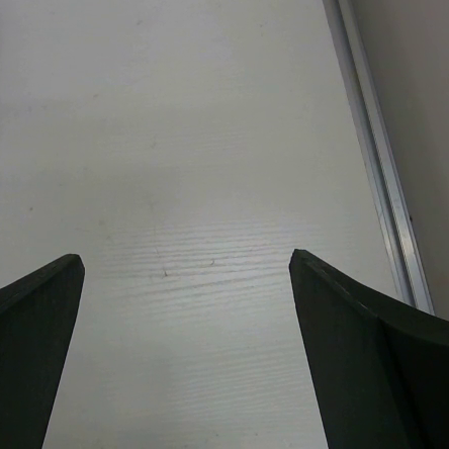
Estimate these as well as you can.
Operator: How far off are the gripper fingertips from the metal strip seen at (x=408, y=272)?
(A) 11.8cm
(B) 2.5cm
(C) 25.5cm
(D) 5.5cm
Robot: (C)
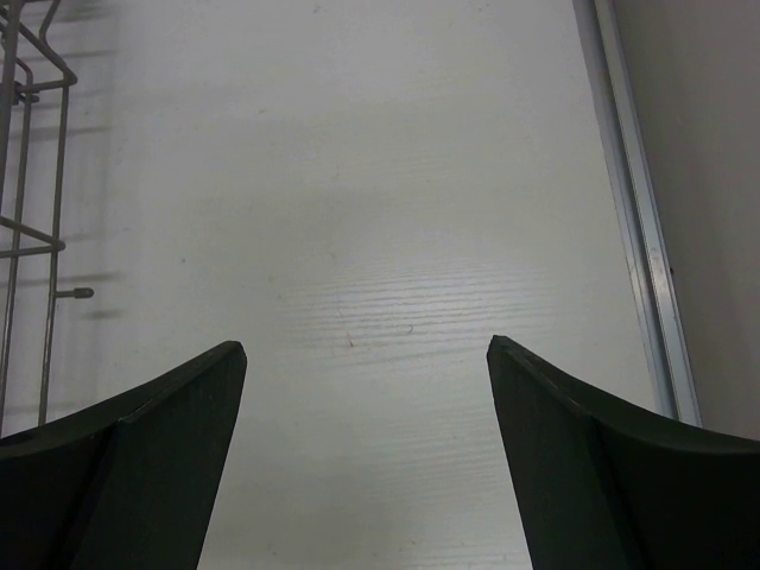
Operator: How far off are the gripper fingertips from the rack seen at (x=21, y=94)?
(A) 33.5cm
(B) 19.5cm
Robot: (A)
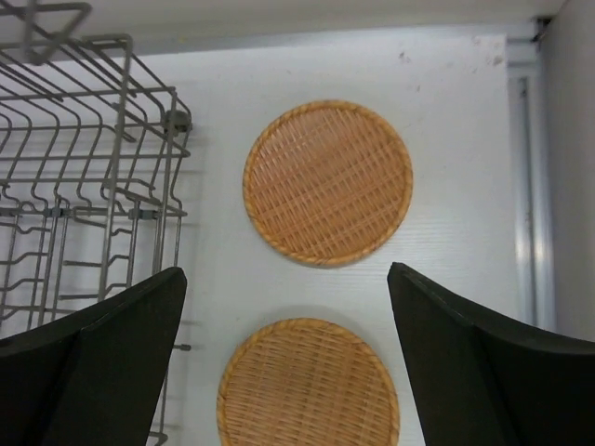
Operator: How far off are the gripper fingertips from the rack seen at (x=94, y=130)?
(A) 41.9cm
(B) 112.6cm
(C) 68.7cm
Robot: (A)
